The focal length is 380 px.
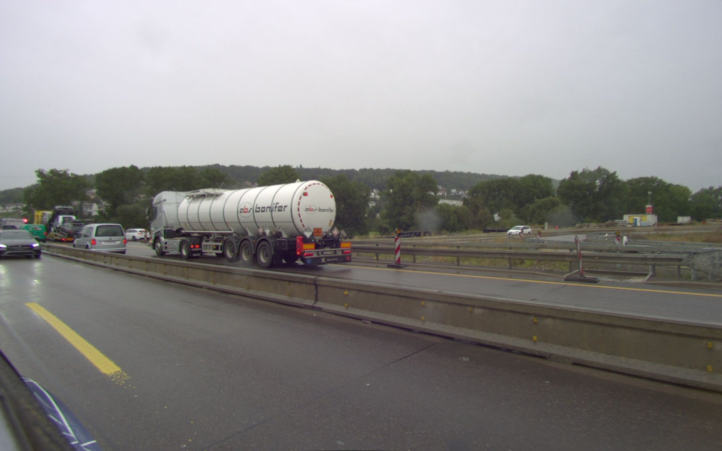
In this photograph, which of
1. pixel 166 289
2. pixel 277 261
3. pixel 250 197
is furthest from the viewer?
pixel 250 197

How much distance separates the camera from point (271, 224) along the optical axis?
1472 cm

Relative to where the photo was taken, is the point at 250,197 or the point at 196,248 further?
the point at 196,248

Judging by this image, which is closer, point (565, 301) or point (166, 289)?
point (166, 289)

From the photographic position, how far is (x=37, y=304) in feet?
25.0

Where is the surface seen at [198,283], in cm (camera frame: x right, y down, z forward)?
(-402, 148, 961)

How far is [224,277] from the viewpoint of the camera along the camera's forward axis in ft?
29.2

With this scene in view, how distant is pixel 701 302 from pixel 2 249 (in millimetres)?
28161

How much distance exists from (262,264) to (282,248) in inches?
65.8

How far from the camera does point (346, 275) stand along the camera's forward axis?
12.1m

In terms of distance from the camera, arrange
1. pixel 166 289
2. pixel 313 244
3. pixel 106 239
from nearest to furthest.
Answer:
pixel 166 289 < pixel 313 244 < pixel 106 239

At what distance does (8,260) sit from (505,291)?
23842 mm

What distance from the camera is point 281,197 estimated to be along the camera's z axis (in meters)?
14.3

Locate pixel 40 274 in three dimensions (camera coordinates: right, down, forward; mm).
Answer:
(-10826, 1701, 12901)

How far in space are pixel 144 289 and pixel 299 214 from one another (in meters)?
5.48

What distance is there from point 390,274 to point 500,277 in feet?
10.9

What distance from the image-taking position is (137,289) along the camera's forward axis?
30.9ft

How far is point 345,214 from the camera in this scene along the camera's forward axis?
14395 mm

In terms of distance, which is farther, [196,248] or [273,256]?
[196,248]

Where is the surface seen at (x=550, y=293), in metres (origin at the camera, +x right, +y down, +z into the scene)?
(6.48, 2.23, 12.46)

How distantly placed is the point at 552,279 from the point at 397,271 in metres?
4.76

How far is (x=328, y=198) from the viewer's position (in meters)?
13.5

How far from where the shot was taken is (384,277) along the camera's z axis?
11506 millimetres
